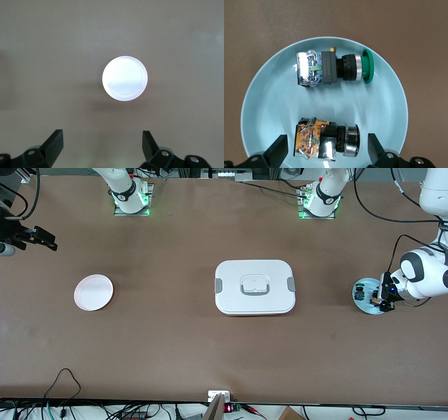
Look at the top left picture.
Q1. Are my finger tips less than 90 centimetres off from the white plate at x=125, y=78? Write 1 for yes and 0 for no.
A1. 1

